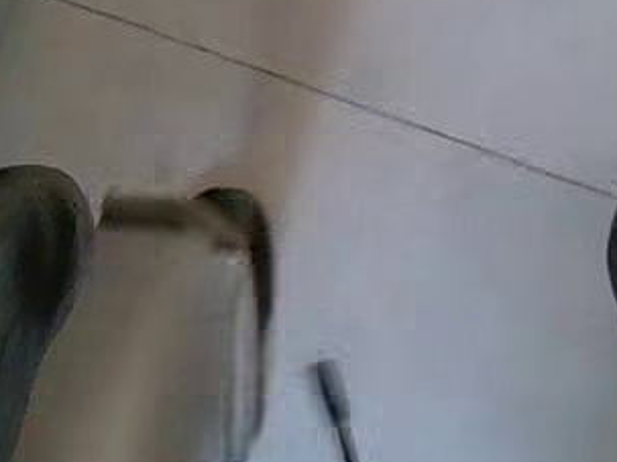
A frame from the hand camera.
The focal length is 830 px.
the spot at pixel (x=302, y=86) camera depth	61 cm
the spot at pixel (x=115, y=125) depth	61 cm
the spot at pixel (x=548, y=450) depth	65 cm
depth reading for the spot at pixel (x=396, y=222)	63 cm
measured depth of the spot at pixel (x=611, y=141)	62 cm
lens-to-spot at pixel (x=526, y=231) distance	63 cm
the spot at pixel (x=473, y=62) z-depth	61 cm
